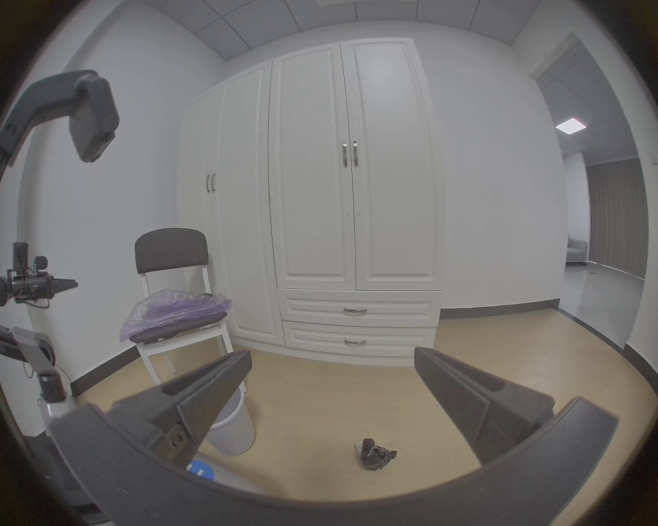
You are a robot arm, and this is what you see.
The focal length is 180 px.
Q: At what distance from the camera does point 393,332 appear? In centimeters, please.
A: 79.4 centimeters.
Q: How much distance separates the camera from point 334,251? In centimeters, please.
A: 78.6 centimeters.
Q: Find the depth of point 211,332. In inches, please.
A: 23.1 inches.
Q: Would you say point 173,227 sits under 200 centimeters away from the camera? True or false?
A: True.
